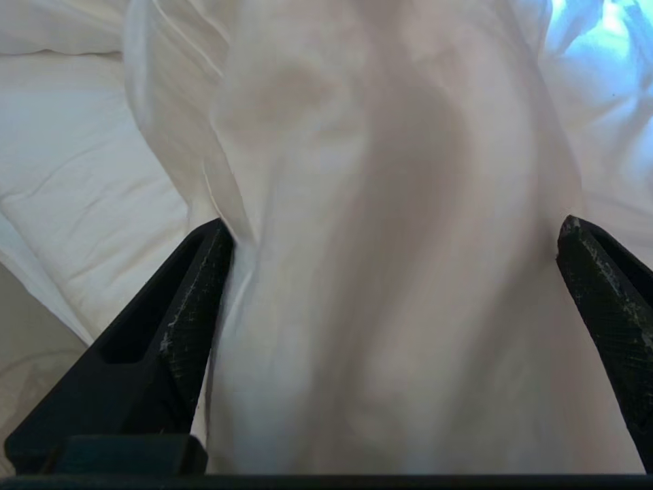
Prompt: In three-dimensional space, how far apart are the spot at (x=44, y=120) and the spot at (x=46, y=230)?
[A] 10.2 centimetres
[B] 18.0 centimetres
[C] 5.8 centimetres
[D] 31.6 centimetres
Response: [A]

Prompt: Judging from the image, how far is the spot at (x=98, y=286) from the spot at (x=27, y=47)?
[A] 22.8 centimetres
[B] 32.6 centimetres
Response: [A]

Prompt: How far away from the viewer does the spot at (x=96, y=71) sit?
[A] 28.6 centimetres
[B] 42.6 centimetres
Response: [B]

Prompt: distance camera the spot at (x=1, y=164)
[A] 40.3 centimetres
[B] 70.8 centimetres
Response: [A]

